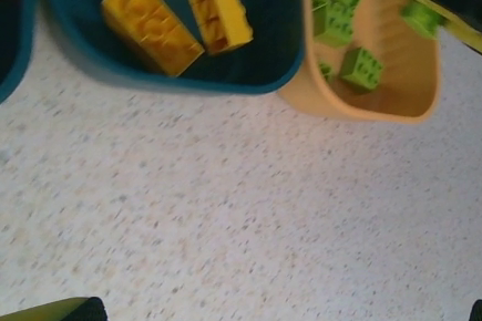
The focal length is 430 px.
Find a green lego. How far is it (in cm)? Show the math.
Position in the image: (361, 70)
Edge pixels: (343, 60), (381, 75)
Span in the image = sqrt((381 - 343)**2 + (75 - 60)**2) = 41 px
Real span ~ 3.9 cm
Depth = focal length * real span / span in the image = 430 * 3.9 / 41 = 40.9 cm
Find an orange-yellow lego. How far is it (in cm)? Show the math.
Position in the image: (137, 14)
Edge pixels: (130, 47), (171, 11)
Span in the image = sqrt((171 - 130)**2 + (47 - 11)**2) = 55 px
Real span ~ 3.7 cm
Depth = focal length * real span / span in the image = 430 * 3.7 / 55 = 28.9 cm
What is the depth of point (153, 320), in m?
0.290
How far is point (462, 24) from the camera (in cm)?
25.5
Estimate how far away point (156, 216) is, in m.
0.297
